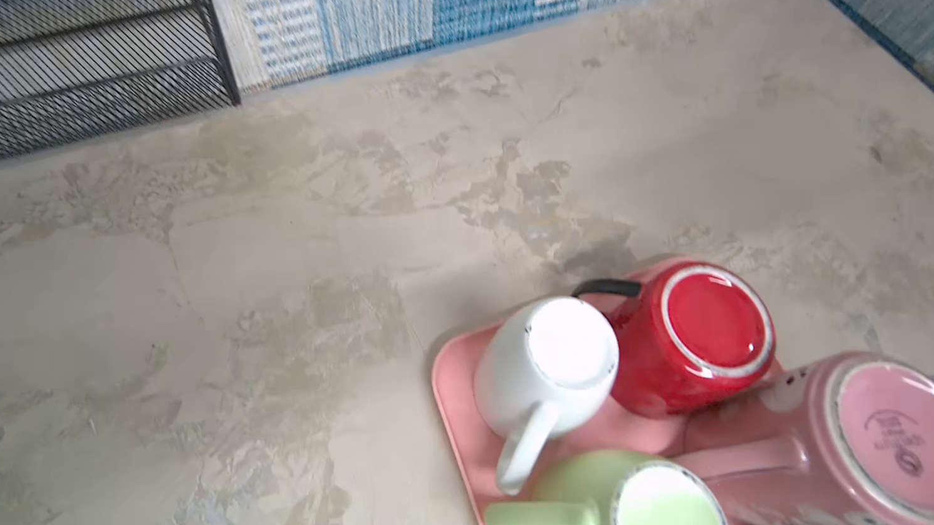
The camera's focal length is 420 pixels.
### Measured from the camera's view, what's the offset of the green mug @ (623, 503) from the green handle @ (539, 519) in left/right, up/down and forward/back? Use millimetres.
35 right; 18 up; 22 back

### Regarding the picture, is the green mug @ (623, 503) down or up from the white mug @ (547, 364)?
down

